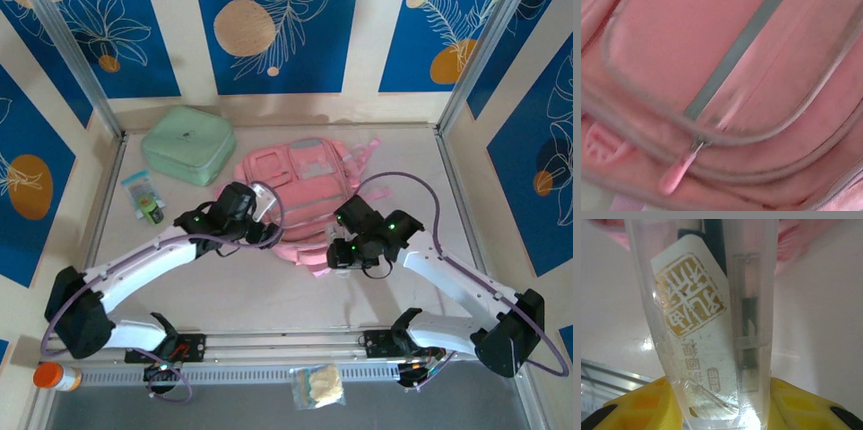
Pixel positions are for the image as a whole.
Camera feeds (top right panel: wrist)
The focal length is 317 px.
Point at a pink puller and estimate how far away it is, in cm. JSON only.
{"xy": [677, 174], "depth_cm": 19.6}
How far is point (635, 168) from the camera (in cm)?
21.2
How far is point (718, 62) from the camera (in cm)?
20.5
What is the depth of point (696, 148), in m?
0.200
